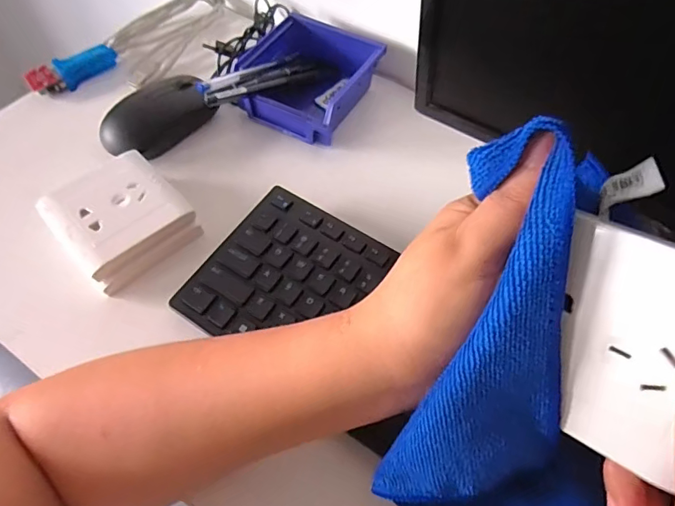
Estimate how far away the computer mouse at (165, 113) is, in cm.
42.8
